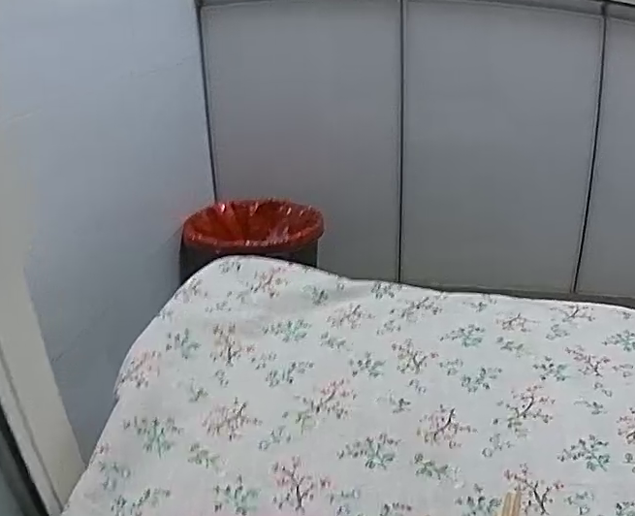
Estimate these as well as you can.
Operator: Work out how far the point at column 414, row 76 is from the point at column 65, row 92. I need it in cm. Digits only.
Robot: 66.9
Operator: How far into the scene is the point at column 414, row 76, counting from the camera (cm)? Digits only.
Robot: 111.6
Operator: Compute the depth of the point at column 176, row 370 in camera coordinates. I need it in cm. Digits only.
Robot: 58.6
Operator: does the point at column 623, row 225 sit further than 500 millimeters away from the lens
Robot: yes
